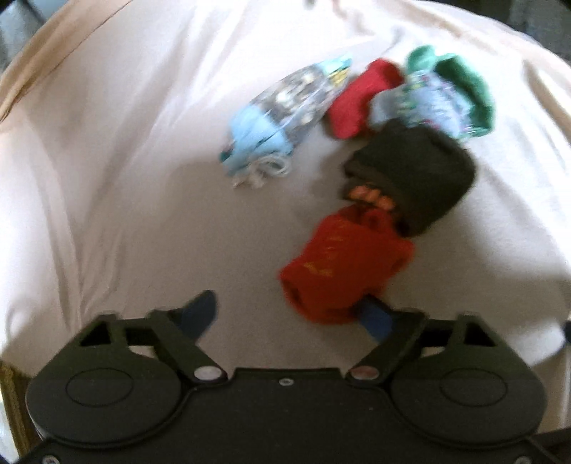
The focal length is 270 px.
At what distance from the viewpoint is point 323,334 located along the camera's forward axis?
0.156m

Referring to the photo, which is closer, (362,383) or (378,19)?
(362,383)

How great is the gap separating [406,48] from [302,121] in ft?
0.561

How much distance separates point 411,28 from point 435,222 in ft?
0.988

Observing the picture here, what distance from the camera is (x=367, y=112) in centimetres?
18.8

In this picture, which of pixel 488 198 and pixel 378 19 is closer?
pixel 488 198

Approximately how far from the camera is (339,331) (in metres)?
0.153

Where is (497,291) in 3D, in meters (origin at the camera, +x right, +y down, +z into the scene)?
(0.121, 0.031, 0.116)

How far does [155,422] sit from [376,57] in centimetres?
31.6

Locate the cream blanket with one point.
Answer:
(125,178)

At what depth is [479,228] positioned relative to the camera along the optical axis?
0.436ft

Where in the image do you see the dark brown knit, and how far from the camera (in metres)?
(418,178), 0.132 metres

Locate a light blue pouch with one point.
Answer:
(282, 107)

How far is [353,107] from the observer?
0.192m

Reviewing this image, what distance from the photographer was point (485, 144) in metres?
0.155

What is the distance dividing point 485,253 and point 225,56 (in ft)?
1.097

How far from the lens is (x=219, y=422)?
0.144ft

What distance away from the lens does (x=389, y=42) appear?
0.750 feet

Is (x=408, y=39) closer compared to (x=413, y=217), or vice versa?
(x=413, y=217)

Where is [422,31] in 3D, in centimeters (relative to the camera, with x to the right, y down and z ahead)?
(17.7, -27.1, 23.7)
